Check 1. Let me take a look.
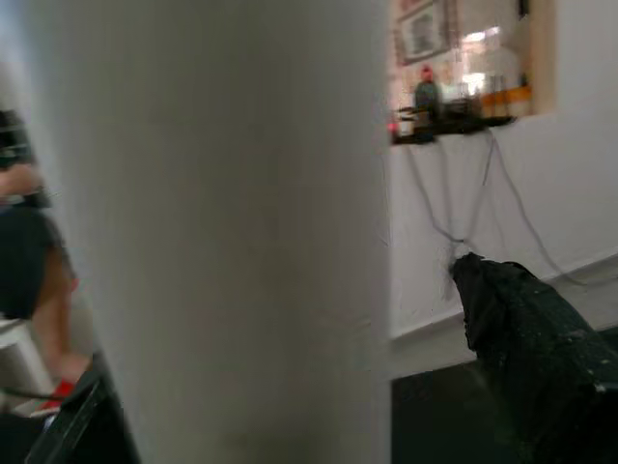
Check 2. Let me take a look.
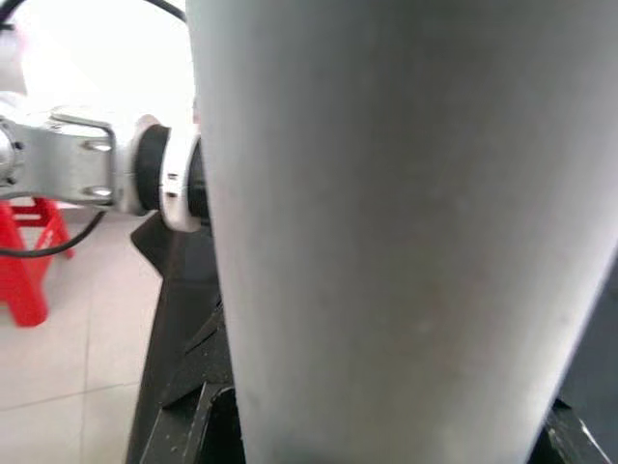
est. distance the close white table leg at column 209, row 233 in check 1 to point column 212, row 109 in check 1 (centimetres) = 1.7
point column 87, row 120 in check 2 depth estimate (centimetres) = 20.2
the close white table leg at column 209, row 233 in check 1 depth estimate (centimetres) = 5.5
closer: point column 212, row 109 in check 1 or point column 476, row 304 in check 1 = point column 212, row 109 in check 1
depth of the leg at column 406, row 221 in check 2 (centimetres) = 4.3
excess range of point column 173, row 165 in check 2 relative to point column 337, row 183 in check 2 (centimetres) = 16.3
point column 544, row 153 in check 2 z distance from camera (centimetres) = 4.0
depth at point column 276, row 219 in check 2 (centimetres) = 4.8
